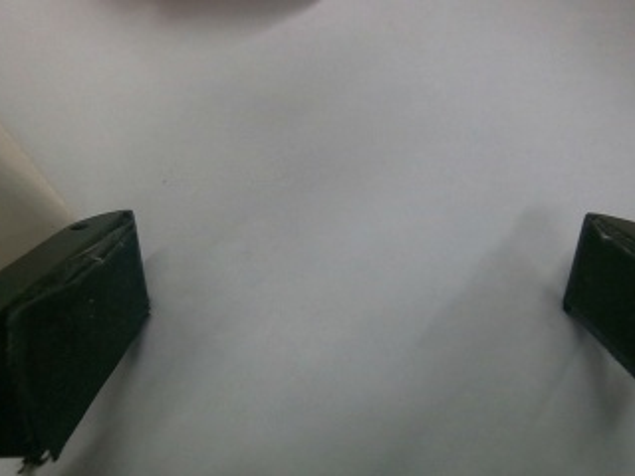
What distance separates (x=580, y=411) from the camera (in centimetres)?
8.9

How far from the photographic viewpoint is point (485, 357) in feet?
0.31

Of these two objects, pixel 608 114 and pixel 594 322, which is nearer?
pixel 594 322

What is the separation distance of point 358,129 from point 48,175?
8.0 cm

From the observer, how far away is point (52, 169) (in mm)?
110

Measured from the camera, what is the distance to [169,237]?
0.10m

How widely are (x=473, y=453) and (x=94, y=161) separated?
0.11 metres

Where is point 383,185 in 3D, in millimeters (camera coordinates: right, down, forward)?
(17, -13, 110)

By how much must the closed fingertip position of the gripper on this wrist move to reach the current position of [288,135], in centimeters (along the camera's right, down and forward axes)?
(-2.0, -2.9, 0.4)

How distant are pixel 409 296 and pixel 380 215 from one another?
0.070 feet

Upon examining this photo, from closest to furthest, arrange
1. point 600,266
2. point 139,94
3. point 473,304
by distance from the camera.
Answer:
point 600,266 → point 473,304 → point 139,94

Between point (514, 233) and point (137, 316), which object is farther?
point (514, 233)

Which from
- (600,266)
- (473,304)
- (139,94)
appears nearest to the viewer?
(600,266)

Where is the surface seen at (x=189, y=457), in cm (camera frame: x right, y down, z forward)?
(-2.5, 4.3, 8.5)

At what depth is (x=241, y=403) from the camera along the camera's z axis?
0.293 feet

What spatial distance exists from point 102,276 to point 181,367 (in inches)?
1.17

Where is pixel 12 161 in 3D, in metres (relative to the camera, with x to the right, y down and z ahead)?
(-0.063, -0.016, 0.090)

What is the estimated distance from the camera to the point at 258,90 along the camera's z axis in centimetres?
12.1

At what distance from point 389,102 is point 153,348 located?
0.09m

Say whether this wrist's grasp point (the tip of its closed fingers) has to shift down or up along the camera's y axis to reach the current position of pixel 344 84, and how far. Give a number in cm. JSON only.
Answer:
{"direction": "up", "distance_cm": 4.6}

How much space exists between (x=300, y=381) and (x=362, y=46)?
9.6 cm

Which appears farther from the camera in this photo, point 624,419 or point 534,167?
point 534,167

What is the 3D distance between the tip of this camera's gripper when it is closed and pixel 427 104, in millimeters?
44

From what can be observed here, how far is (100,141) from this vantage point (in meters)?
0.11

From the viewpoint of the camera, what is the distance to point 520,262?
10.2cm

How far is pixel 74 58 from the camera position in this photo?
0.408 ft

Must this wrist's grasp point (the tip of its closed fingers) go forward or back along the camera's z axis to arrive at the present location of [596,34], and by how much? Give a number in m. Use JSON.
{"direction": "forward", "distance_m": 0.020}
